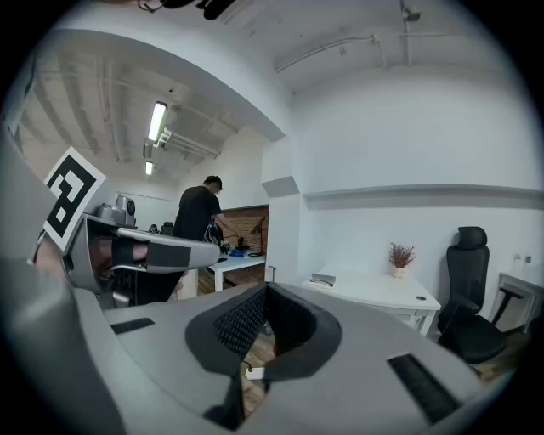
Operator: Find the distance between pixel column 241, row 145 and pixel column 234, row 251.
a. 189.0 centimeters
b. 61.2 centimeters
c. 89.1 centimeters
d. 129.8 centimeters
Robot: a. 189.0 centimeters
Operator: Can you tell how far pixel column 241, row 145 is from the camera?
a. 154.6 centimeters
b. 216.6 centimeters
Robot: b. 216.6 centimeters
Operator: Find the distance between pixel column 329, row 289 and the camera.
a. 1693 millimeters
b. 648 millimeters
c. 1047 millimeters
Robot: b. 648 millimeters
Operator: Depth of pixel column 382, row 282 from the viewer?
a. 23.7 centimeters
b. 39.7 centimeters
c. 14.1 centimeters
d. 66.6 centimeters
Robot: d. 66.6 centimeters
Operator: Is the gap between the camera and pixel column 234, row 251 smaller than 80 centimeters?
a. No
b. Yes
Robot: a. No
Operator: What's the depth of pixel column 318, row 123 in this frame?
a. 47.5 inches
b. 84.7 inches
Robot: a. 47.5 inches
